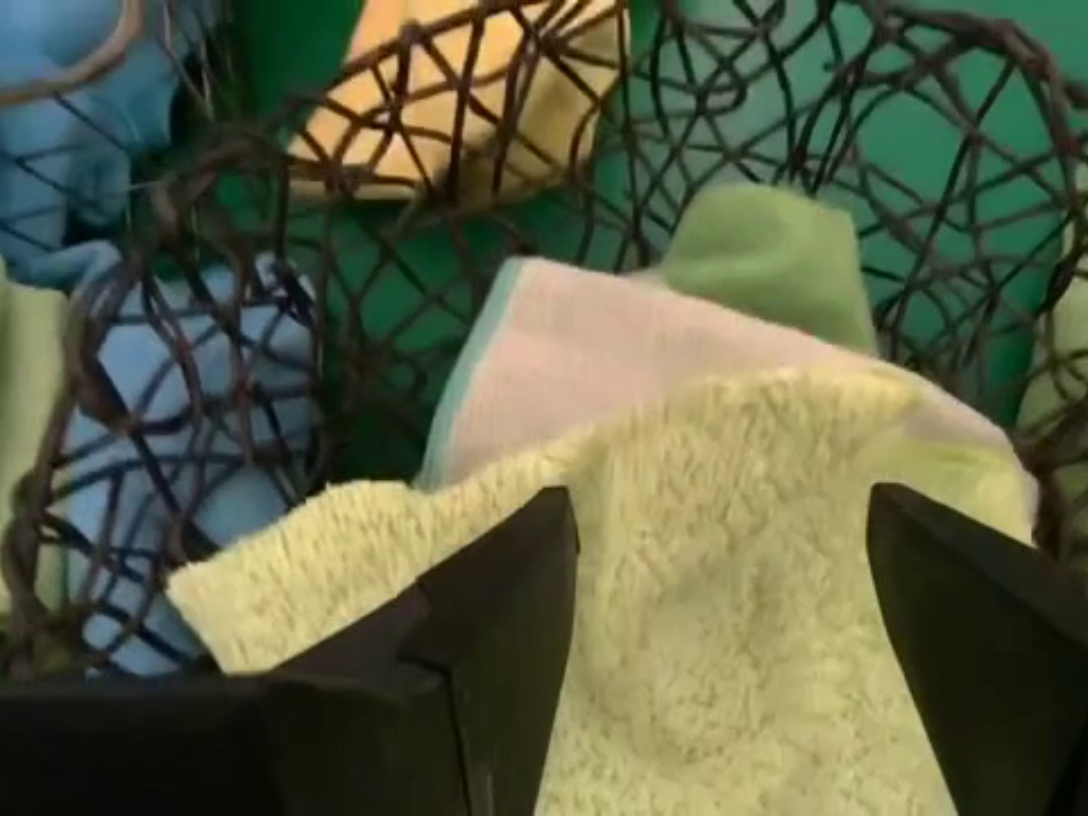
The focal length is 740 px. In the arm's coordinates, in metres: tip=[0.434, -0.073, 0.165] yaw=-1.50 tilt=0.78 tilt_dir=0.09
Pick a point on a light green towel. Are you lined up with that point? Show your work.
Light green towel: at (674, 522)
Where the gripper would land if lowered vertically: (708, 576)
Error right in the image ≈ -0.006 m
Error up in the image ≈ 0.009 m
Image right, in the arm's axes = (cos(yaw), sin(yaw)) = (cos(-1.50), sin(-1.50)) = (0.071, -0.997)
Image up, in the arm's axes = (-sin(yaw), cos(yaw)) = (0.997, 0.071)
Move = error right * image right + error up * image up = -0.006 * (0.071, -0.997) + 0.009 * (0.997, 0.071) = (0.009, 0.007) m
Target = tip + move = (0.434, -0.073) + (0.009, 0.007) = (0.443, -0.066) m
Distance to move = sqrt(0.009^2 + 0.007^2) = 0.011 m
Lined up (within 0.02 m)? 0.011 < 0.02, so yes
